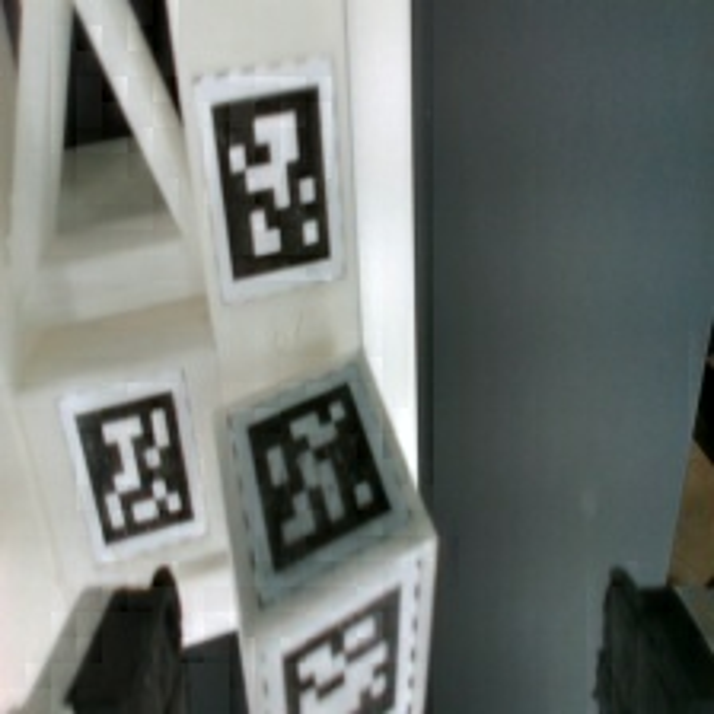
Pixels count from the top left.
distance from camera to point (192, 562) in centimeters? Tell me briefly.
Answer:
Relative to the camera, point (192, 562) sits at a depth of 14.1 cm.
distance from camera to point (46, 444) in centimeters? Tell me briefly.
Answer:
Relative to the camera, point (46, 444) sits at a depth of 11.5 cm.
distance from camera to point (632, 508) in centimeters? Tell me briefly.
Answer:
Relative to the camera, point (632, 508) sits at a depth of 29.7 cm.
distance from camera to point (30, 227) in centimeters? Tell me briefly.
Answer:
Relative to the camera, point (30, 227) sits at a depth of 11.1 cm.
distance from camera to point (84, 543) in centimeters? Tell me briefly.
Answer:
Relative to the camera, point (84, 543) sits at a depth of 12.4 cm.
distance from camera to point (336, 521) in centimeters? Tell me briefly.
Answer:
Relative to the camera, point (336, 521) sits at a depth of 8.9 cm.
